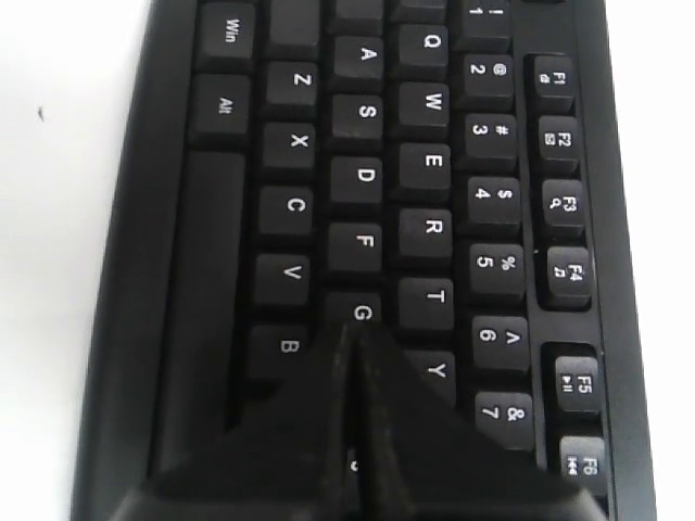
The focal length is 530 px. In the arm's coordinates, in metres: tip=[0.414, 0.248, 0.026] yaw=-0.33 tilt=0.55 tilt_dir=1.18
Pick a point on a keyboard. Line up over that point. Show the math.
Keyboard: at (396, 163)
Spot straight below the gripper: (349, 383)
Gap right in the image ≈ 0.013 m
Gap up in the image ≈ 0.060 m
Image right, in the arm's axes = (cos(yaw), sin(yaw)) = (cos(-0.33), sin(-0.33)) = (0.946, -0.324)
Image up, in the arm's axes = (-sin(yaw), cos(yaw)) = (0.324, 0.946)
Move = gap right * image right + gap up * image up = 0.013 * (0.946, -0.324) + 0.060 * (0.324, 0.946) = (0.032, 0.053) m
Target = tip + move = (0.414, 0.248) + (0.032, 0.053) = (0.446, 0.301) m
Length of the move = sqrt(0.032^2 + 0.053^2) = 0.062 m
Lined up to begin with (within 0.02 m)? 0.062 >= 0.02, so no
